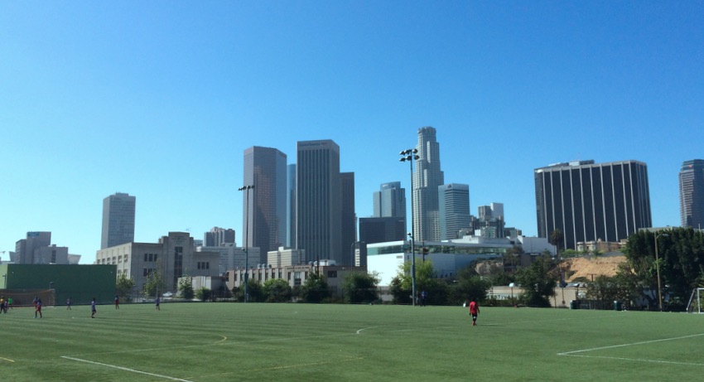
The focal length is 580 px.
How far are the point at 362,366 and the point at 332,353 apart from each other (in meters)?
3.49

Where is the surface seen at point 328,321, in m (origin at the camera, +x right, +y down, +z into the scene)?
(-1.65, 9.08, 40.25)

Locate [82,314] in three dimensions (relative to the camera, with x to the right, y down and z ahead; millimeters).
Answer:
(-26082, 11939, 55750)

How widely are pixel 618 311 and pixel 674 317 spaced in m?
12.3

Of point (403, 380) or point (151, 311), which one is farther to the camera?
point (151, 311)

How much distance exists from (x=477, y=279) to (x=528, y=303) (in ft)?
27.9

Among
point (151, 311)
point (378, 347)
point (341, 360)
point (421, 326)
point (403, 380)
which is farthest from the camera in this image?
point (151, 311)

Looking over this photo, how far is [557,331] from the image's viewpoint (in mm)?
29312

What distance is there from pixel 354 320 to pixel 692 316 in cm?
2570

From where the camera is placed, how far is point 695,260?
3108 inches

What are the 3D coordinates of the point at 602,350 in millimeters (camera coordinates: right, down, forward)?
(9008, 5747, 20719)

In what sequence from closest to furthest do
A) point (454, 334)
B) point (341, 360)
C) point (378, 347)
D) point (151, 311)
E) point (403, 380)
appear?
point (403, 380) < point (341, 360) < point (378, 347) < point (454, 334) < point (151, 311)

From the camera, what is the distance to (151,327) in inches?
1377

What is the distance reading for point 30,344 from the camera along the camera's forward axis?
83.4ft

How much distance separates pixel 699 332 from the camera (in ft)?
92.9

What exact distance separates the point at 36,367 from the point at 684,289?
73.3 meters

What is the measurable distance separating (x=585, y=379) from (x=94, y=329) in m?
29.0

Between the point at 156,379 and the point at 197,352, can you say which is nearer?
the point at 156,379

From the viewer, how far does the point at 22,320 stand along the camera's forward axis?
46.1 meters

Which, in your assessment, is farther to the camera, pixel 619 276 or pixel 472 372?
pixel 619 276

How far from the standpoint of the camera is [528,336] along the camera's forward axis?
2697cm

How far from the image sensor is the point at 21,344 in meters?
25.5

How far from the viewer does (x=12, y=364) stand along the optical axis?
18.8 m
